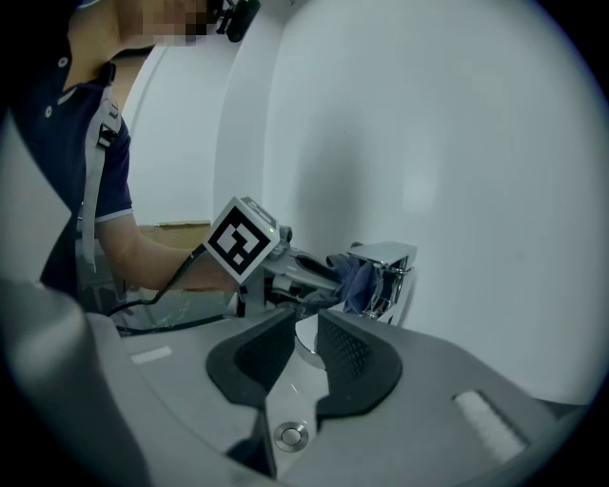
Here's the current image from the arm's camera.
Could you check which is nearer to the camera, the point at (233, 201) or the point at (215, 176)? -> point at (233, 201)
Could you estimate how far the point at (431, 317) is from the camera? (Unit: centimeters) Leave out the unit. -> 16.0
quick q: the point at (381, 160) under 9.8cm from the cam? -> no
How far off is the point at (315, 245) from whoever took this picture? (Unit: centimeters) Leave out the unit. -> 35.6
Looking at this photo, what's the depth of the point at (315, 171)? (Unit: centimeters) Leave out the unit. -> 33.0
